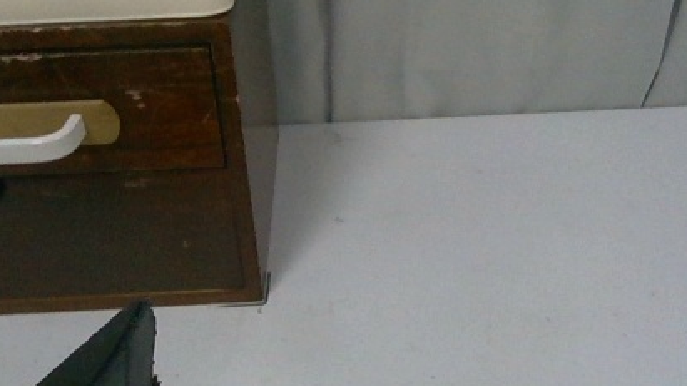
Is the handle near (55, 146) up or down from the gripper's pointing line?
down

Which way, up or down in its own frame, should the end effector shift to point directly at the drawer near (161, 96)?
down

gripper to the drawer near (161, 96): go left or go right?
left

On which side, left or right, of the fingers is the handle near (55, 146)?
left

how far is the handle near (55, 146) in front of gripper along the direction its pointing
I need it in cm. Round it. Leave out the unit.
25

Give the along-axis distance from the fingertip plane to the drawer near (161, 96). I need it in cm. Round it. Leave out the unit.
28

